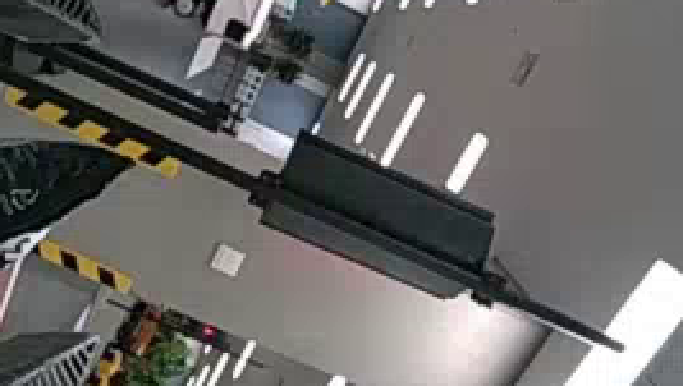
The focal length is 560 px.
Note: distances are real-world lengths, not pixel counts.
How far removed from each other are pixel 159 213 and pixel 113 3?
126.9cm

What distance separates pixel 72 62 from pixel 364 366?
1.853 m

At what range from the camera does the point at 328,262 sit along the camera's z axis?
95.30 inches

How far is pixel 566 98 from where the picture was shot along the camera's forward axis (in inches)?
134.45

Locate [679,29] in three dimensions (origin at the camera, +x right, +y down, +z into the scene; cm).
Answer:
(158.8, -77.8, 273.3)

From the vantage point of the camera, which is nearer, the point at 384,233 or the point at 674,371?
the point at 384,233

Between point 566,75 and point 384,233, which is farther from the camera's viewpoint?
point 566,75

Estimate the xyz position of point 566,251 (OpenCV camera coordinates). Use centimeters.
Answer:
(109.2, 28.7, 280.8)

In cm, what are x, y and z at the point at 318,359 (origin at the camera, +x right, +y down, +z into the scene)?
(-11.3, 76.6, 255.9)

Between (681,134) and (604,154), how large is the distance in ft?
1.443

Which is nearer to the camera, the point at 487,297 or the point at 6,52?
the point at 487,297

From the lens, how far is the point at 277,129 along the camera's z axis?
8.995 metres

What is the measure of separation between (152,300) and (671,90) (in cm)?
251.4

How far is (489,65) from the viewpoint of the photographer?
15.737 ft

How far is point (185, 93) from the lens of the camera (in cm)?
250.9

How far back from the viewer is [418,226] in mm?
1751

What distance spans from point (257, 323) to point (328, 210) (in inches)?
41.04

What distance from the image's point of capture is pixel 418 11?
743.5 centimetres

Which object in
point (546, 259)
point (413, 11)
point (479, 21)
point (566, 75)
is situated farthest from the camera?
point (413, 11)

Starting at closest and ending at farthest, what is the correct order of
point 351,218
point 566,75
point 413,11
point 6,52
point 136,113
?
point 351,218 → point 6,52 → point 136,113 → point 566,75 → point 413,11

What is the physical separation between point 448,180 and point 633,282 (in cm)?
229.2

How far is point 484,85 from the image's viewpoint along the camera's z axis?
467.8 centimetres

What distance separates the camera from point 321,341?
253.0 centimetres
